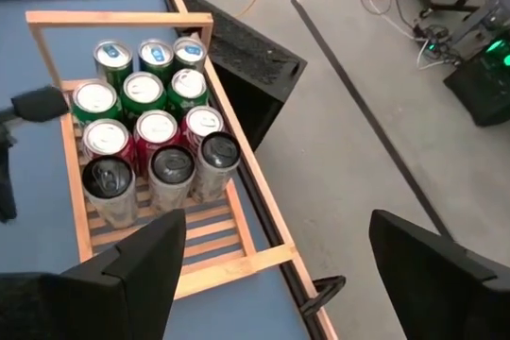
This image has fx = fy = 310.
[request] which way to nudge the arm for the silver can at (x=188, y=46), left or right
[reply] My answer: left.
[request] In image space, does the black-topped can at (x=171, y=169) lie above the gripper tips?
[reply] Yep.
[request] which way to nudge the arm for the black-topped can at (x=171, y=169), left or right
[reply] My answer: left.
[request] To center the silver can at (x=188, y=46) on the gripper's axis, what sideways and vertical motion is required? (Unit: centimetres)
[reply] Move 11.1 cm left and 7.1 cm up.
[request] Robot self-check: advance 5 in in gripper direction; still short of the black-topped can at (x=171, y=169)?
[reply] Yep
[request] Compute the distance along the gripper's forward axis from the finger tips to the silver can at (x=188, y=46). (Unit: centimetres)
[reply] 42.8 cm in the pointing direction.
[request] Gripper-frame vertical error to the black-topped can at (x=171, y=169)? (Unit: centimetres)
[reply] Shift 7.3 cm down.
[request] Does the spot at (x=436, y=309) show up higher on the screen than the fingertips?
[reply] Nope.
